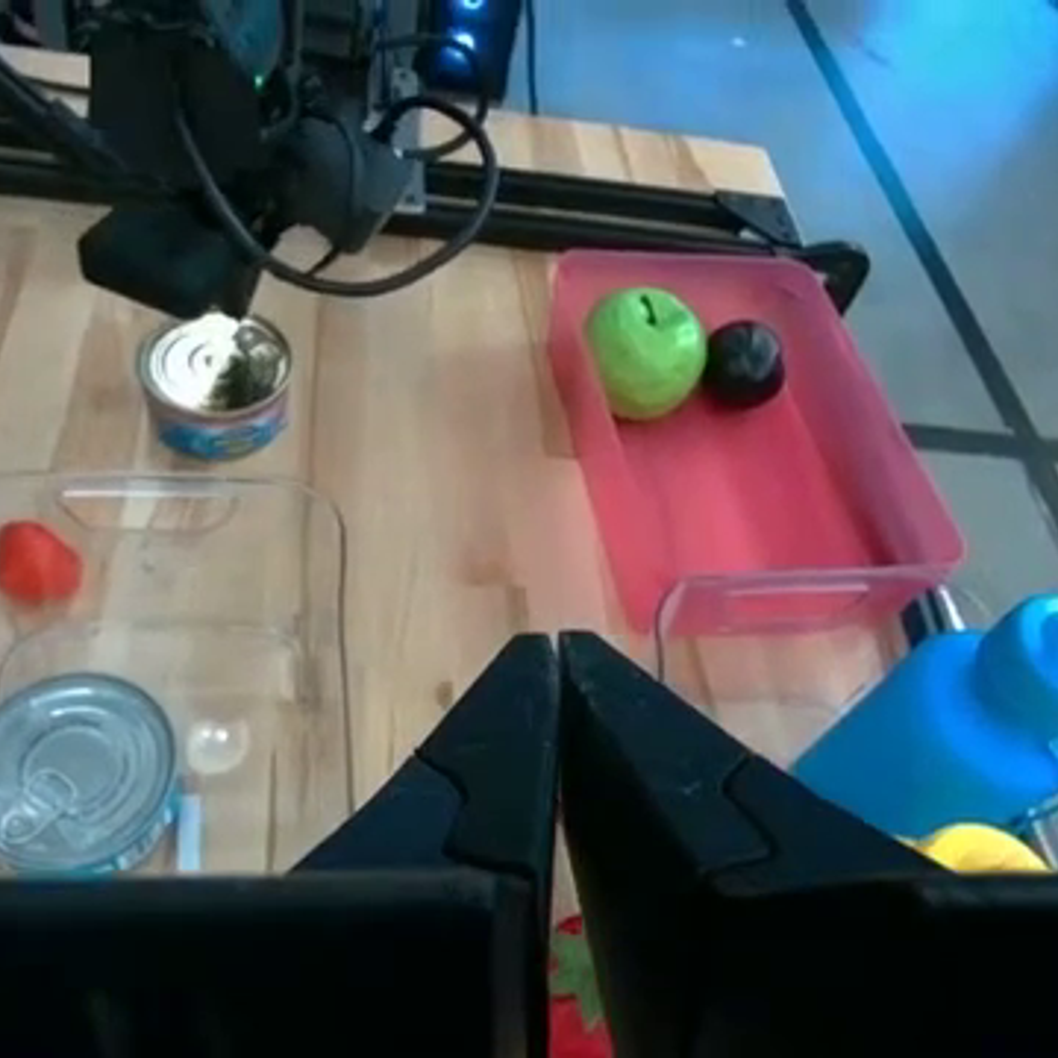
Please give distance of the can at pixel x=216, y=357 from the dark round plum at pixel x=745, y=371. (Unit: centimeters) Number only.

32.8

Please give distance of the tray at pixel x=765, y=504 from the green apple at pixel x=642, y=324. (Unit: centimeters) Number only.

13.9

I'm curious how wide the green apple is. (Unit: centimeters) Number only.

7.1

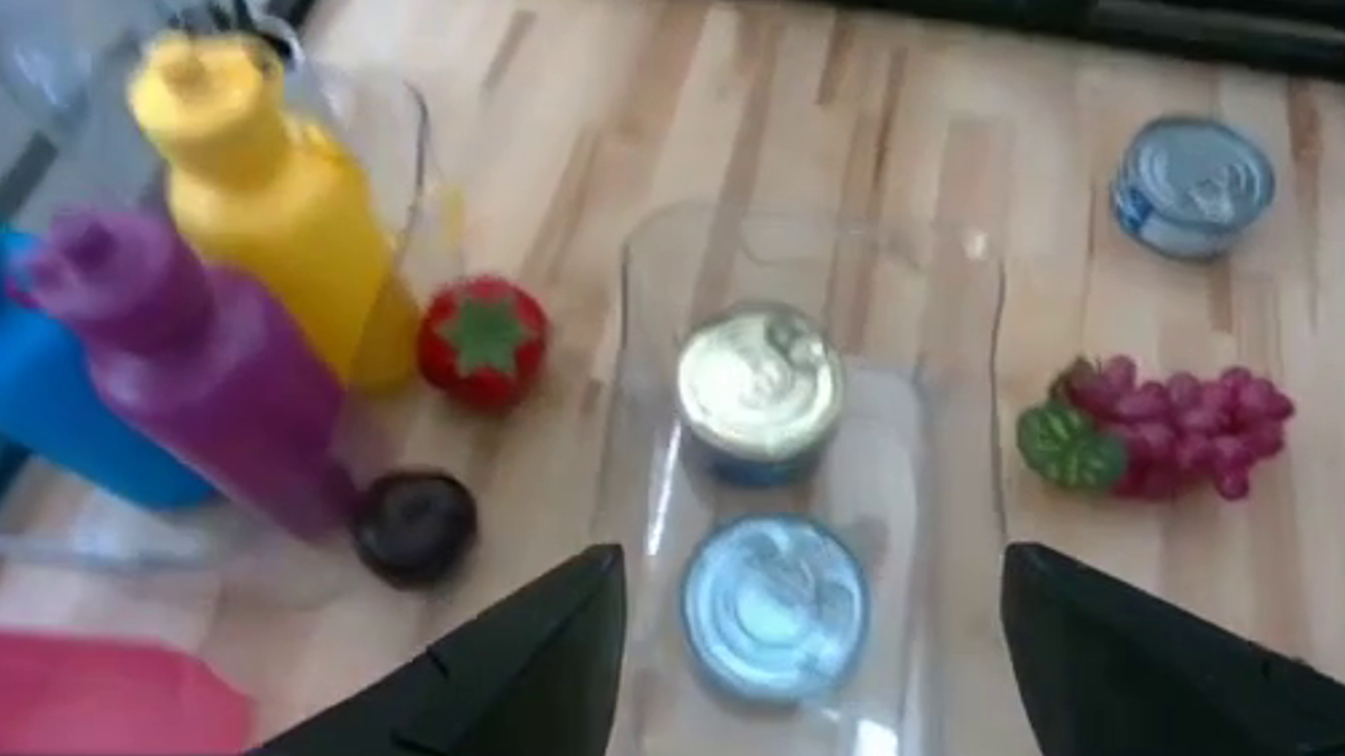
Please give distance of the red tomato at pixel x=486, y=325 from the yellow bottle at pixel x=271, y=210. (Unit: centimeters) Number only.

10.6

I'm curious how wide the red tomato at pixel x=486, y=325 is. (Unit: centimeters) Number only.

5.9

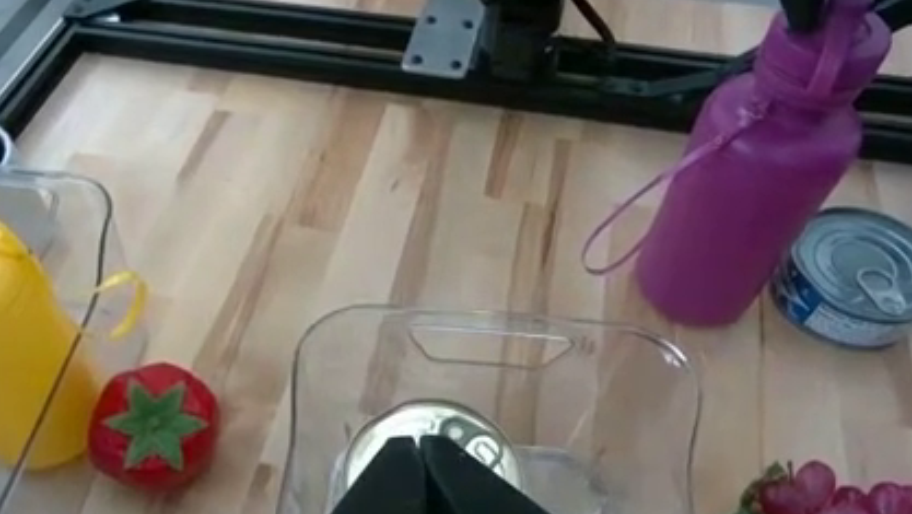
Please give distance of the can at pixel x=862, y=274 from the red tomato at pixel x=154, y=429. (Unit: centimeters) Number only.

40.8

